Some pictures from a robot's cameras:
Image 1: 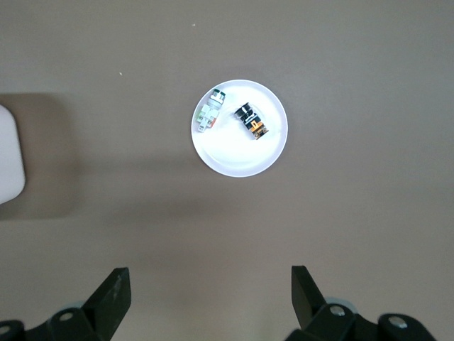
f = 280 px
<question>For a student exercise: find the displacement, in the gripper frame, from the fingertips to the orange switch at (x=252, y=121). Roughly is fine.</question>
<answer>Right by 59 millimeters / up by 111 millimeters / forward by 358 millimeters</answer>
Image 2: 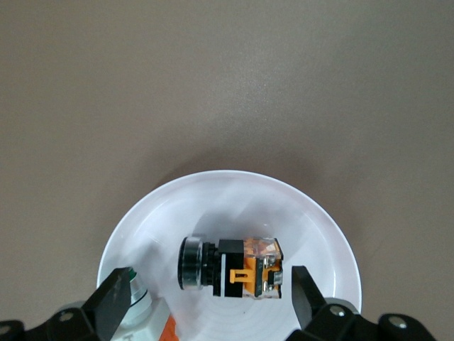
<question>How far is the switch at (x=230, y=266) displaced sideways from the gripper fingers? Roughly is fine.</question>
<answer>Right by 12 millimeters</answer>
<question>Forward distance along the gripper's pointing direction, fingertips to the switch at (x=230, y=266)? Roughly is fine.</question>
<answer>Approx. 11 millimeters</answer>
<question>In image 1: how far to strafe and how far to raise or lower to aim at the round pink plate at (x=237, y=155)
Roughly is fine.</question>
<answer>Right by 33 millimeters / up by 47 millimeters</answer>
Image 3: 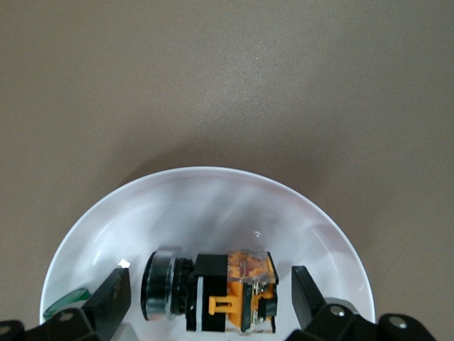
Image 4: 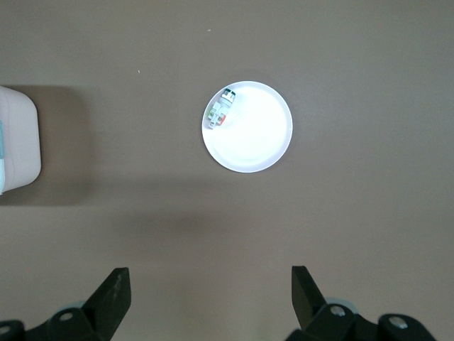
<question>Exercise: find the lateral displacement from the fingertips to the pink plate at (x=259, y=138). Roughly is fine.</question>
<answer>Right by 79 millimeters</answer>
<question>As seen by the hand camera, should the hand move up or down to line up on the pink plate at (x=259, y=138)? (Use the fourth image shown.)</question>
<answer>Up</answer>
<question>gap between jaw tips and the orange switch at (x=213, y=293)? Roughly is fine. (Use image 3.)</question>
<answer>Approx. 30 millimeters</answer>
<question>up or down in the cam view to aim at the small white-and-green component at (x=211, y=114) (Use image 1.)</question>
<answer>Up</answer>
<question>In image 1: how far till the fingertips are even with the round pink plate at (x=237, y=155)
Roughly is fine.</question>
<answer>Approx. 395 millimeters</answer>
